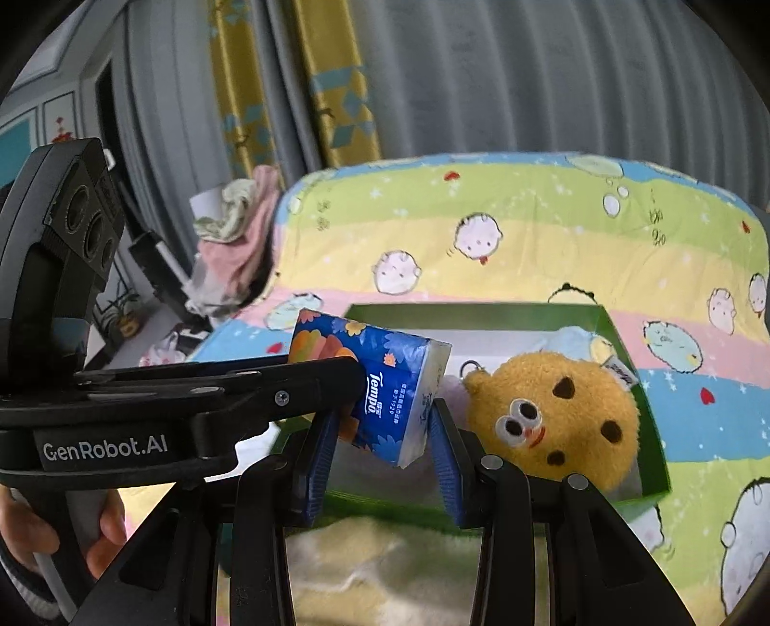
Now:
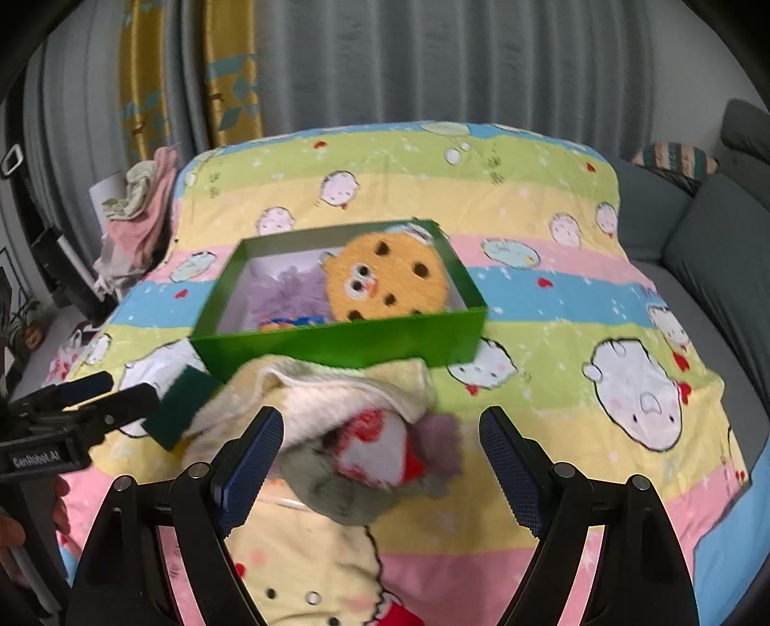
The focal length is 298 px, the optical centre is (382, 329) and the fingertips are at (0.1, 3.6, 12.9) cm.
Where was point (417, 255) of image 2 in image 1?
[611, 408]
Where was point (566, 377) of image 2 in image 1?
[705, 546]
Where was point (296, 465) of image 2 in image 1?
out of view
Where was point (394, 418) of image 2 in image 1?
out of view
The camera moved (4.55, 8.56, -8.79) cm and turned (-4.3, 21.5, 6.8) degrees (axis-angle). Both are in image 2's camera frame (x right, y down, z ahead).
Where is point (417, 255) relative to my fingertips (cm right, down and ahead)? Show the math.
Same point in image 1: (611, 408)
Lens distortion: too large to triangulate
Depth by eye ≈ 25.5 cm
Right of the camera ≈ 3.1 cm
Down from the camera ≈ -6.5 cm
From the fingertips = (right, down, depth) - fingertips = (3.1, -6.5, 25.5) - (0.1, 3.6, 12.9) = (3.0, -10.1, 12.6) cm
Would closing now pinch that exact spot? no
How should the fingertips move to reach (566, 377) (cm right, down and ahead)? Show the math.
Same point in image 1: (705, 546)
Lens distortion: too large to triangulate
Depth by eye ≈ 25.9 cm
Right of the camera ≈ 18.8 cm
Down from the camera ≈ 4.9 cm
From the fingertips = (right, down, depth) - fingertips = (18.8, 4.9, 25.9) - (0.1, 3.6, 12.9) = (18.7, 1.3, 13.0) cm
Would closing now pinch that exact spot? no
